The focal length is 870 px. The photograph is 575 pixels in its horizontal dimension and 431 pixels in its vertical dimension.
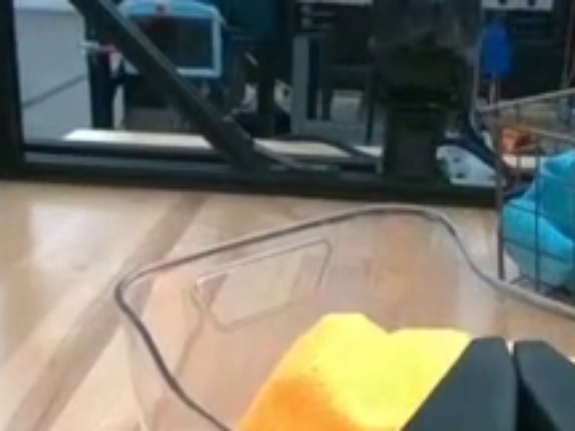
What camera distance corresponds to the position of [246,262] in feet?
2.039

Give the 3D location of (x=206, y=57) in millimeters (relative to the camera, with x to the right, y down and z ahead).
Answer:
(-232, -480, 2690)

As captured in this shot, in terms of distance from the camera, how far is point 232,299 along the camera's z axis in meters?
0.566

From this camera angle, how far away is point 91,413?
442 millimetres

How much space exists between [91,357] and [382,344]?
21.4cm

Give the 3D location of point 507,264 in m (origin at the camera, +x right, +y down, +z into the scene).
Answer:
(0.163, 0.036, 0.621)

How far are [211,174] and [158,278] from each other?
0.195 metres

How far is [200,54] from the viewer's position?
2689 millimetres

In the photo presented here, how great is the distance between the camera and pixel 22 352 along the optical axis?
502mm

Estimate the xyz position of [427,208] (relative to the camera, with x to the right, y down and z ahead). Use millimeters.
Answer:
(122, -6, 733)

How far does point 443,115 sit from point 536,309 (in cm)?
23.1

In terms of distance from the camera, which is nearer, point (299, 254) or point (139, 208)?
point (299, 254)

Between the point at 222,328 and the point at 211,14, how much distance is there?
7.296 ft

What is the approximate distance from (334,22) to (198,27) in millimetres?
2117

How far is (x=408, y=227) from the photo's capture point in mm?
694

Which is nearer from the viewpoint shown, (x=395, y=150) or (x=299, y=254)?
(x=299, y=254)

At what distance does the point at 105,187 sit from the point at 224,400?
0.367 m

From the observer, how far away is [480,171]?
0.764 metres

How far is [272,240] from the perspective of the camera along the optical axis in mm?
659

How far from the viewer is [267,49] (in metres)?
2.774
